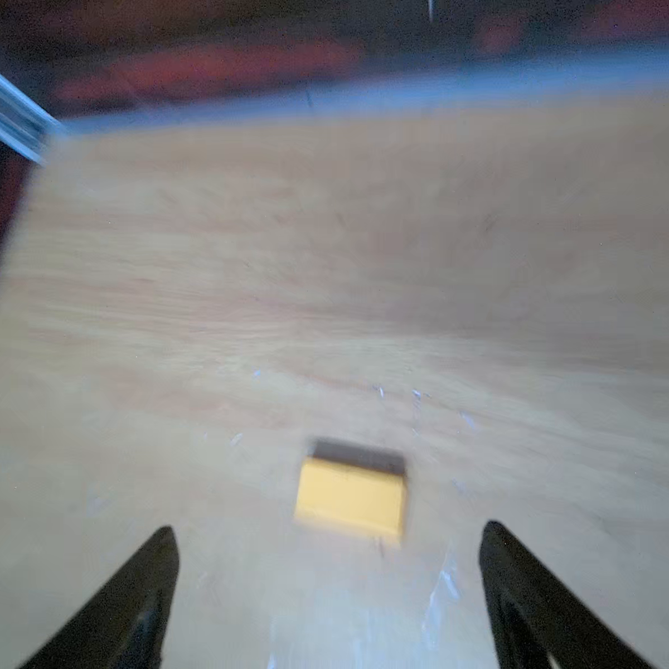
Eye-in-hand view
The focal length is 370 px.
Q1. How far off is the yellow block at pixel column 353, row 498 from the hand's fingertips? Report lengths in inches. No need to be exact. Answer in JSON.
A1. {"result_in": 5}

